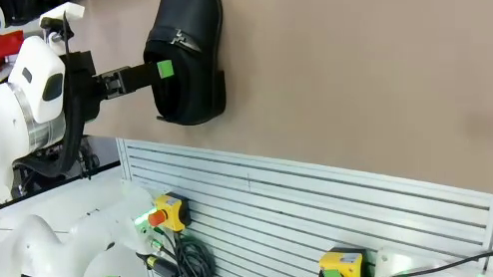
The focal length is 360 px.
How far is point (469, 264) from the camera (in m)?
0.466
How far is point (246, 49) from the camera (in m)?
0.485
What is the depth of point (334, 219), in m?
0.641
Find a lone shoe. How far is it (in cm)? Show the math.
Position in the image: (185, 32)
Edge pixels: (148, 36), (221, 34)
Size in the image = √((221 − 148)² + (36 − 34)²) = 73 px
Actual size ≈ 10.4 cm
Distance from the camera = focal length × actual size / size in the image = 360 × 10.4 / 73 = 51.3 cm
